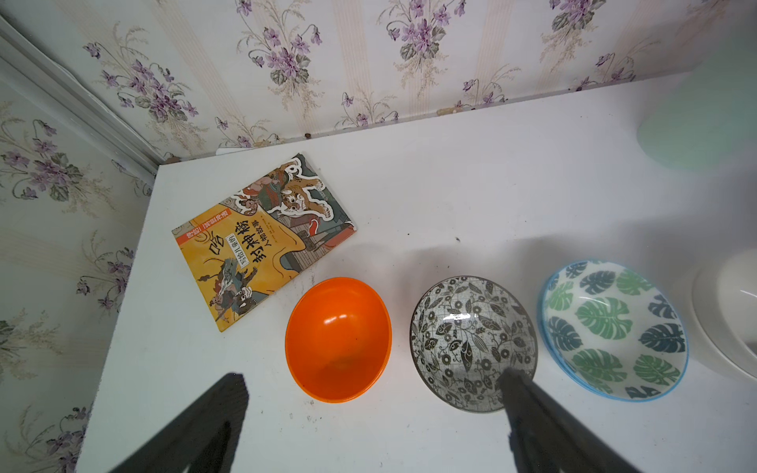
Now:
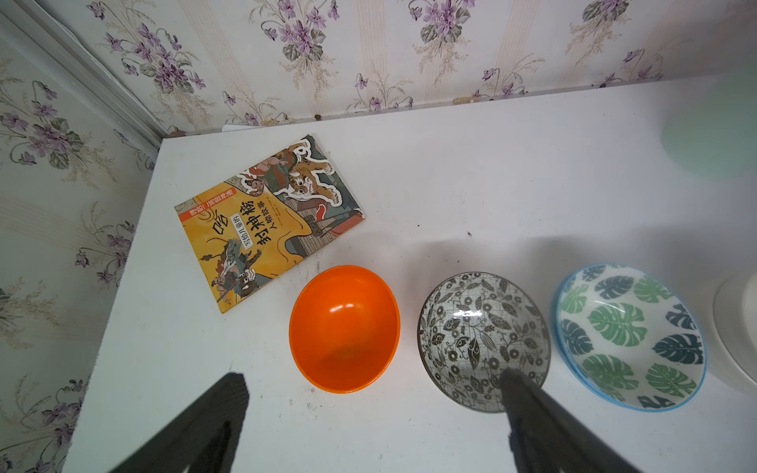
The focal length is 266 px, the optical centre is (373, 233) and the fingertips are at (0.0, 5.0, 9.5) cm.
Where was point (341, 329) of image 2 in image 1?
[335, 340]
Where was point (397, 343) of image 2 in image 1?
[389, 350]
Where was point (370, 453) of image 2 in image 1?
[371, 462]
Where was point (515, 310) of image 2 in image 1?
[503, 311]
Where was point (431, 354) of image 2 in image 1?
[425, 358]
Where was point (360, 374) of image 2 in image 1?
[355, 382]
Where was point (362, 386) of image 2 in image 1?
[358, 394]
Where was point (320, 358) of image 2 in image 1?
[317, 369]
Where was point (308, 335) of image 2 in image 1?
[303, 348]
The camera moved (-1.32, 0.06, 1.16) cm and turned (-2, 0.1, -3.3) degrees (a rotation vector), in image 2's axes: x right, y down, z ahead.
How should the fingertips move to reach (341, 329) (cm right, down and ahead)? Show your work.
In image 1: (335, 340)
Lens distortion: small, but non-square pixels can throw off triangulation
Estimated depth: about 30.7 cm
Right of the camera: about -3.8 cm
Down from the camera: about 10.4 cm
Offset = (right, down, depth) - fingertips = (-3.8, 10.4, 30.7) - (0.0, 5.0, 9.5) = (-3.8, 5.4, 21.2) cm
Would the fingertips close on that exact spot? no
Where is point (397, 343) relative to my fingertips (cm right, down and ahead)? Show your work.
In image 1: (389, 350)
Lens distortion: small
With the camera's turn undone = (389, 350) rotated by (2, -0.1, 3.3) degrees = (382, 340)
Parallax in x = 382 - 397 = -15 px
Pixels from centre = 382 - 373 = 9 px
Depth = (focal length * move right - pixels from centre * move ahead) / parallax = (266 * (-1.32) - 9 * 1.16) / (-15) = (-351.12 - 10.44) / (-15) = -361.56 / (-15) = 24.1 cm
Right of the camera: about 2.1 cm
Down from the camera: about 9.4 cm
Offset = (right, down, depth) - fingertips = (2.1, 9.4, 24.1) - (0.0, 5.0, 9.5) = (2.1, 4.4, 14.6) cm
Would the fingertips close on that exact spot? no
